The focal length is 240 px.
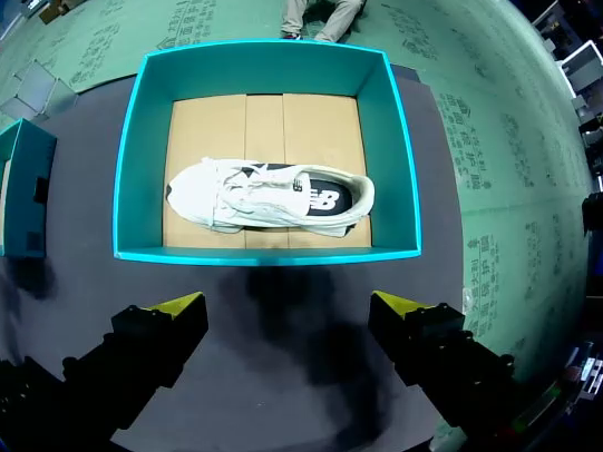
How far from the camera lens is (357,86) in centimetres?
36.8

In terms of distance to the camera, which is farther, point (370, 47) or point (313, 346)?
point (370, 47)

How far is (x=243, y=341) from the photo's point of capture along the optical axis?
35.9cm

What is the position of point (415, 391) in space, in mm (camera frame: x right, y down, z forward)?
(262, 378, 392)

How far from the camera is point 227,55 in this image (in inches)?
10.54

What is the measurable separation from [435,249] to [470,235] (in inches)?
50.14

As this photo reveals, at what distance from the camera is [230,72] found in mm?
310

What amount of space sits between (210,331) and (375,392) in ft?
1.15

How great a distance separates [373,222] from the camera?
0.38m

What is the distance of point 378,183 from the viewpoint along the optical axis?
0.36 metres

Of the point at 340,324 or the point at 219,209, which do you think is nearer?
the point at 219,209

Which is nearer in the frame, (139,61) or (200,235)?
(200,235)

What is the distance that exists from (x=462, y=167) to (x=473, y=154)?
8.36 inches

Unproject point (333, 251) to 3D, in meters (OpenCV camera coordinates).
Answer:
(0.043, 0.033, 0.313)

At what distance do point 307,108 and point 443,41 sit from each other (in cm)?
238.2

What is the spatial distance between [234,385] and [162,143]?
45.0 centimetres

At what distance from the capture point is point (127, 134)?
0.726ft

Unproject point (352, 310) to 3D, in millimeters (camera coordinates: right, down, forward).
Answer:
(90, 147, 387)

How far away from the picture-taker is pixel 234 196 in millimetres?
277

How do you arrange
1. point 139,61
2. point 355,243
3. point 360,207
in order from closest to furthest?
point 360,207
point 355,243
point 139,61

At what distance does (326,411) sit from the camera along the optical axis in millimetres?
366

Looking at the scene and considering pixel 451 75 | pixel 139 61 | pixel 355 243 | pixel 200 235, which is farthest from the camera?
pixel 451 75

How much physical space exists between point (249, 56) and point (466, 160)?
1.69 metres
